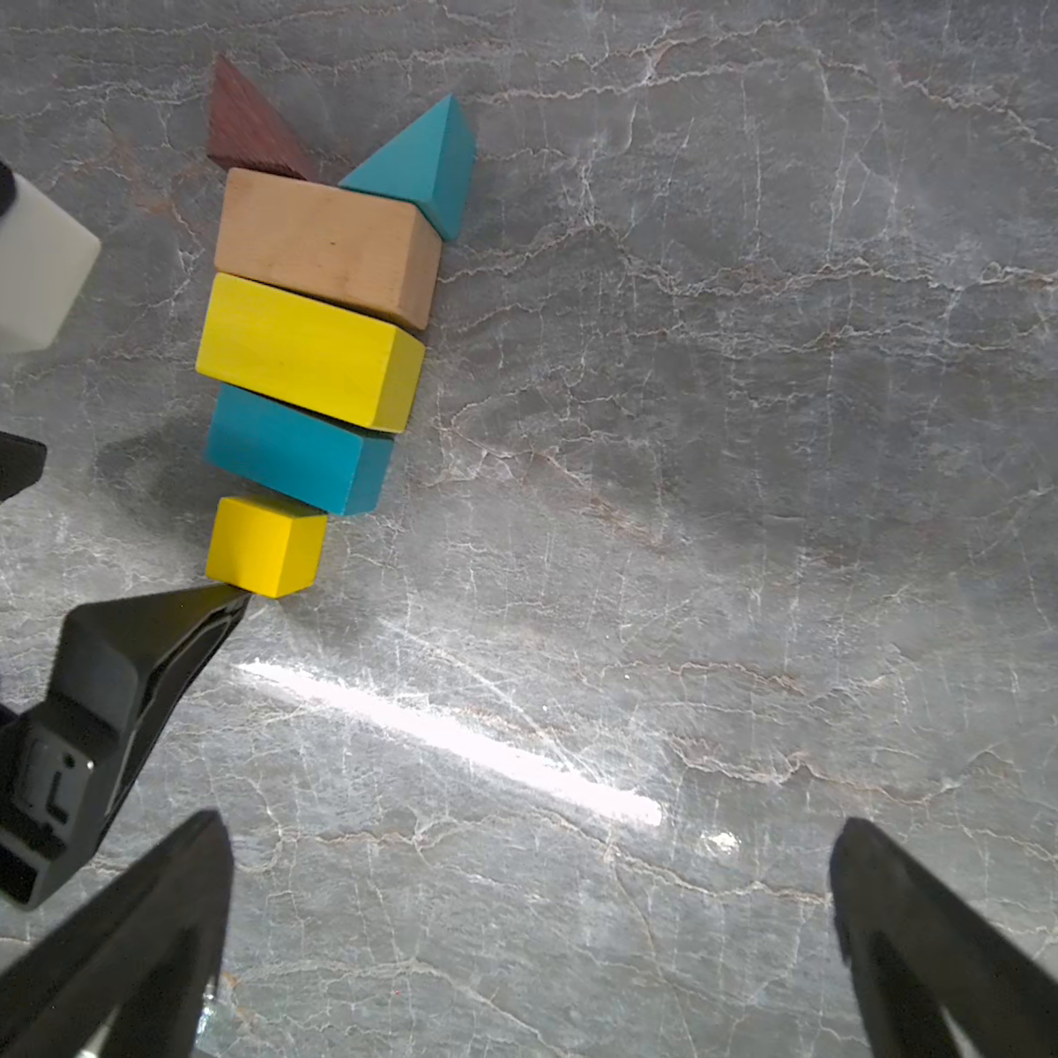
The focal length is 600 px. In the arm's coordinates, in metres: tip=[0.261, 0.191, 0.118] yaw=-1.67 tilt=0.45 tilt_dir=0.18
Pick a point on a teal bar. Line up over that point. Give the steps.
Teal bar: at (298, 448)
Spot straight below the gripper: (569, 663)
Error right in the picture ≈ -0.084 m
Error up in the picture ≈ 0.067 m
Picture right, in the arm's axes = (cos(yaw), sin(yaw)) = (cos(-1.67), sin(-1.67)) = (-0.099, -0.995)
Picture up, in the arm's axes = (-sin(yaw), cos(yaw)) = (0.995, -0.099)
Move = error right * picture right + error up * picture up = -0.084 * (-0.099, -0.995) + 0.067 * (0.995, -0.099) = (0.075, 0.077) m
New position = tip + move = (0.261, 0.191) + (0.075, 0.077) = (0.336, 0.268) m
Length of the move = sqrt(0.075^2 + 0.077^2) = 0.107 m
Lined up before the move (within 0.02 m)? 0.107 >= 0.02, so no
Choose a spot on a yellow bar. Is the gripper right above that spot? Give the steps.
Yellow bar: at (309, 353)
Spot straight below the gripper: (569, 663)
Error right in the picture ≈ -0.078 m
Error up in the picture ≈ 0.094 m
Picture right, in the arm's axes = (cos(yaw), sin(yaw)) = (cos(-1.67), sin(-1.67)) = (-0.099, -0.995)
Picture up, in the arm's axes = (-sin(yaw), cos(yaw)) = (0.995, -0.099)
Move = error right * picture right + error up * picture up = -0.078 * (-0.099, -0.995) + 0.094 * (0.995, -0.099) = (0.101, 0.068) m
New position = tip + move = (0.261, 0.191) + (0.101, 0.068) = (0.362, 0.259) m
Length of the move = sqrt(0.101^2 + 0.068^2) = 0.122 m
Lined up (within 0.02 m)? 0.122 >= 0.02, so no
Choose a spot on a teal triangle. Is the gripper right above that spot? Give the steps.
Teal triangle: at (423, 166)
Spot straight below the gripper: (569, 663)
Error right in the picture ≈ -0.042 m
Error up in the picture ≈ 0.143 m
Picture right, in the arm's axes = (cos(yaw), sin(yaw)) = (cos(-1.67), sin(-1.67)) = (-0.099, -0.995)
Picture up, in the arm's axes = (-sin(yaw), cos(yaw)) = (0.995, -0.099)
Move = error right * picture right + error up * picture up = -0.042 * (-0.099, -0.995) + 0.143 * (0.995, -0.099) = (0.146, 0.028) m
New position = tip + move = (0.261, 0.191) + (0.146, 0.028) = (0.407, 0.219) m
Length of the move = sqrt(0.146^2 + 0.028^2) = 0.149 m
Lined up (within 0.02 m)? 0.149 >= 0.02, so no
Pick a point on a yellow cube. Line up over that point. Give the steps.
Yellow cube: at (265, 547)
Spot straight below the gripper: (569, 663)
Error right in the picture ≈ -0.095 m
Error up in the picture ≈ 0.038 m
Picture right, in the arm's axes = (cos(yaw), sin(yaw)) = (cos(-1.67), sin(-1.67)) = (-0.099, -0.995)
Picture up, in the arm's axes = (-sin(yaw), cos(yaw)) = (0.995, -0.099)
Move = error right * picture right + error up * picture up = -0.095 * (-0.099, -0.995) + 0.038 * (0.995, -0.099) = (0.047, 0.091) m
New position = tip + move = (0.261, 0.191) + (0.047, 0.091) = (0.308, 0.282) m
Length of the move = sqrt(0.047^2 + 0.091^2) = 0.102 m
Lined up before the move (within 0.02 m)? 0.102 >= 0.02, so no
